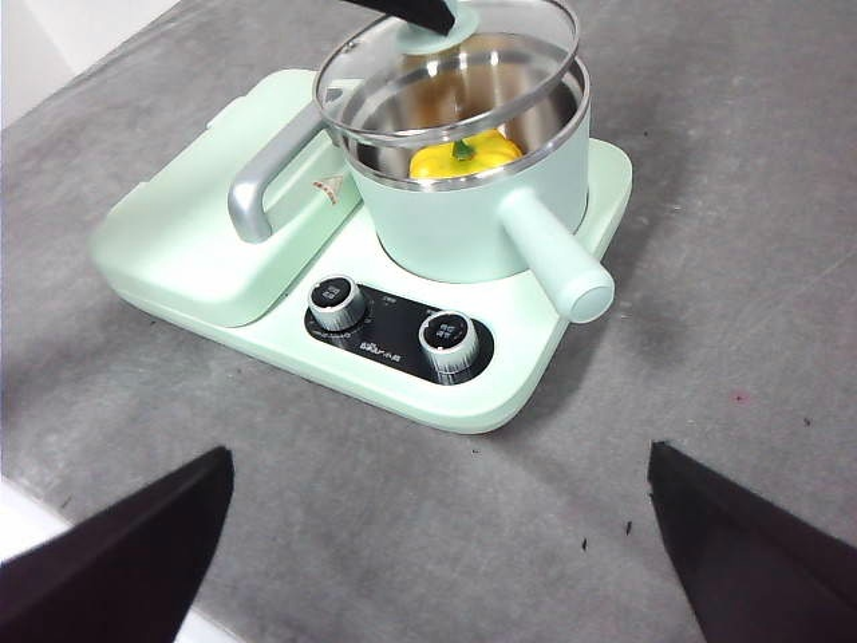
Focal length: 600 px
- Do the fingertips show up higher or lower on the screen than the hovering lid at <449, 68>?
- The fingertips are lower in the picture.
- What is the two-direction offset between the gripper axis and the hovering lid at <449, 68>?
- Go 5 millimetres right and 81 millimetres up.
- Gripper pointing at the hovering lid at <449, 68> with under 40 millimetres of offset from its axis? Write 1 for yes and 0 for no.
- 0
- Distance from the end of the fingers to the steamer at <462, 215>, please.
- The steamer at <462, 215> is 242 millimetres away.
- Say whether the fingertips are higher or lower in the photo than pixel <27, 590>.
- In the photo, the fingertips appear higher than pixel <27, 590>.
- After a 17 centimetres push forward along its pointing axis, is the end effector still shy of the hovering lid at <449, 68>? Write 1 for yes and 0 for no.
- 1
